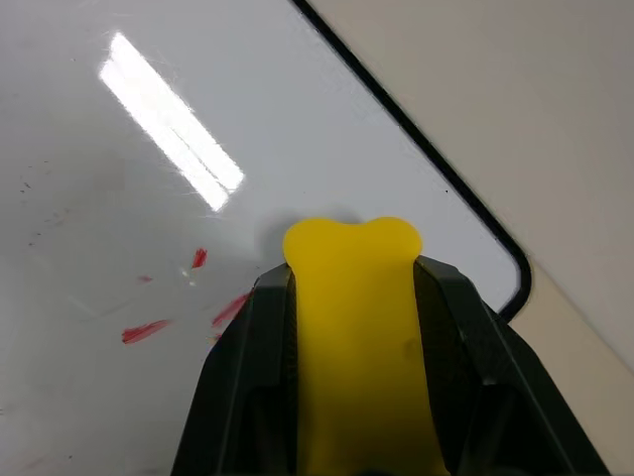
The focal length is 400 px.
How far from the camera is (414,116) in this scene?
0.125m

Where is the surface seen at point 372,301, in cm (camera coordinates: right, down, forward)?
(1.2, 1.4, 8.9)

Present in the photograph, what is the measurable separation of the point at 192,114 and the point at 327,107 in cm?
3.9

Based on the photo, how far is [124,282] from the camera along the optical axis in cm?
10.2

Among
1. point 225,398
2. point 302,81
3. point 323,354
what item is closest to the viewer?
point 225,398

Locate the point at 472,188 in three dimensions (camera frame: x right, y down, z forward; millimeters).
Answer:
(48, -16, 124)

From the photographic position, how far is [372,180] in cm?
11.8

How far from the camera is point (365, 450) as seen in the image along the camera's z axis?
74 millimetres

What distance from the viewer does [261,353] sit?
6.5cm

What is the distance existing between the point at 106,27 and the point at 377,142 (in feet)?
0.277

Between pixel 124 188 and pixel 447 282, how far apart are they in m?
0.085

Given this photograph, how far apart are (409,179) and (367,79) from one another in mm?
34

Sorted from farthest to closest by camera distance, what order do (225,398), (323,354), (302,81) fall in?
(302,81)
(323,354)
(225,398)

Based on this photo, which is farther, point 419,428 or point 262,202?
point 262,202

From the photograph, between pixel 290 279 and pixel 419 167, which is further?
pixel 419 167

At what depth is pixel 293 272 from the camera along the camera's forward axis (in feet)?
0.295

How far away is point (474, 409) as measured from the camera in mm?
63

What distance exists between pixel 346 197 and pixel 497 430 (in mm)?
71

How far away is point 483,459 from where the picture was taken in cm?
6.5

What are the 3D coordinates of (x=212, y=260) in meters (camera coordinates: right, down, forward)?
(-0.028, 0.006, 0.108)

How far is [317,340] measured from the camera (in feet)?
0.279

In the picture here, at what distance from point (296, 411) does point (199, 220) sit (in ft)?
0.190

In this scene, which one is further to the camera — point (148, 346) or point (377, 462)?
point (148, 346)
